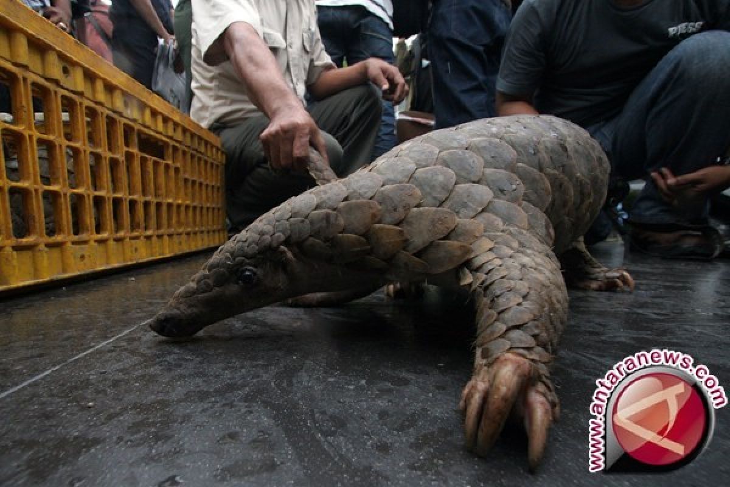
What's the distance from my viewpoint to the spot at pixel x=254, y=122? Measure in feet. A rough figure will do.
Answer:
4 feet
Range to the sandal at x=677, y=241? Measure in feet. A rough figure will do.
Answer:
4 feet
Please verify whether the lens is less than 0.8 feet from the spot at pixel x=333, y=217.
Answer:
No
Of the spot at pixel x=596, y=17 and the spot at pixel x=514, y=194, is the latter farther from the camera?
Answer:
No
